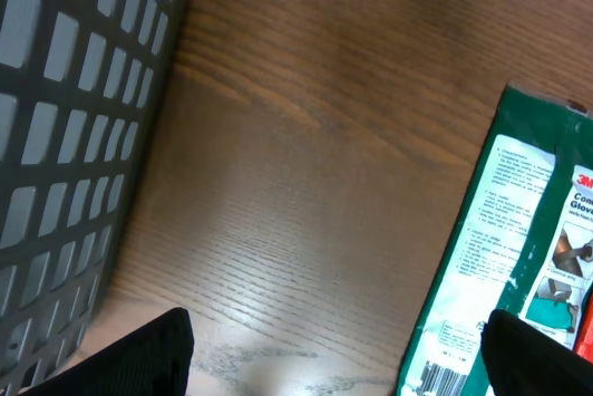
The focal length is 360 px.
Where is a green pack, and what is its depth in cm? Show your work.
Pixel: (561, 166)
Opposite edges: (449, 239), (588, 291)
Size in the image = sqrt((588 - 449)^2 + (291 - 239)^2) = 148 px
Actual size ≈ 12.3 cm
Distance from the camera = focal length * actual size / size in the image = 360 * 12.3 / 148 = 29.9 cm
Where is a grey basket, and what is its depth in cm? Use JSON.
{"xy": [73, 55], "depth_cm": 15.2}
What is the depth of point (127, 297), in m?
0.30
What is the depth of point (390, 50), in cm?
28.9
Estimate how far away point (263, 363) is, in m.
0.31
